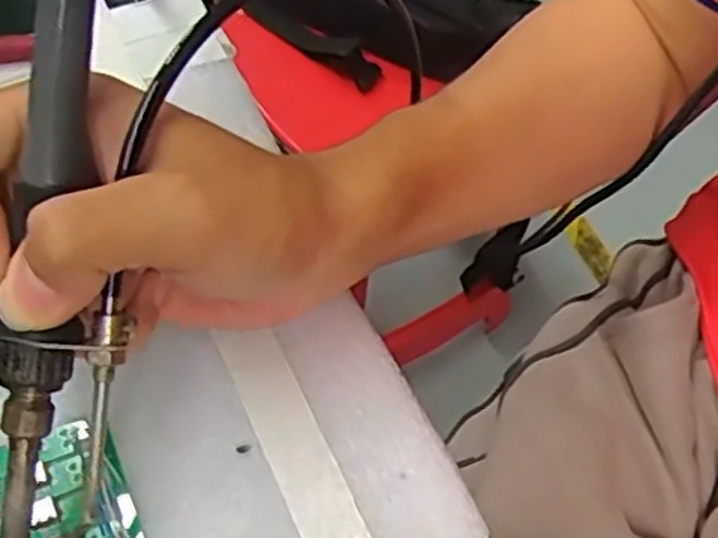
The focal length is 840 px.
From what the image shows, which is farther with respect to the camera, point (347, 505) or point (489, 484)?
point (489, 484)

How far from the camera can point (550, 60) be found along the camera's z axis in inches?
13.66

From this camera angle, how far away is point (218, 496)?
0.825 ft

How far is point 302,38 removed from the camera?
757 millimetres

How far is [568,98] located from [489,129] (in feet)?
0.15

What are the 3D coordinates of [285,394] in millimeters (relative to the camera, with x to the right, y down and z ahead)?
(-24, 41, 270)

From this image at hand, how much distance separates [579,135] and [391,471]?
16.9cm

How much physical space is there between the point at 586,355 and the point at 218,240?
28.4 centimetres

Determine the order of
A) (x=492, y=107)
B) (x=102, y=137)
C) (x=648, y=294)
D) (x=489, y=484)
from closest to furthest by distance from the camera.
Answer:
1. (x=102, y=137)
2. (x=492, y=107)
3. (x=489, y=484)
4. (x=648, y=294)

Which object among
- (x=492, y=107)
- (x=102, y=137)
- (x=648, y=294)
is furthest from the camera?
(x=648, y=294)

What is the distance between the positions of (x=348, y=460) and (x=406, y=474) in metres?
0.02

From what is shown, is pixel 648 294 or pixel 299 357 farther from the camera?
pixel 648 294

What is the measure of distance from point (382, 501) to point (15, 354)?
0.380 feet

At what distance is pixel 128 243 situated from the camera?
0.19 meters

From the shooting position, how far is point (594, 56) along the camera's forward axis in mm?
350

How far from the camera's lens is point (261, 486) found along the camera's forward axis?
25.3 cm

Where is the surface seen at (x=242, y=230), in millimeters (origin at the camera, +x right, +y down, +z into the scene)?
(-30, -10, 214)

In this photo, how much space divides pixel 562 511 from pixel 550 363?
92 mm

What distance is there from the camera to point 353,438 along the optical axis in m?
0.27

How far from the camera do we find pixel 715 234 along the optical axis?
1.519ft

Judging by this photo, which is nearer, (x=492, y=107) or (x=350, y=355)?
(x=350, y=355)

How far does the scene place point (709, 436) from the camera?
15.63 inches

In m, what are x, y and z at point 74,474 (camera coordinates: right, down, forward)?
(-0.087, 0.062, 0.250)
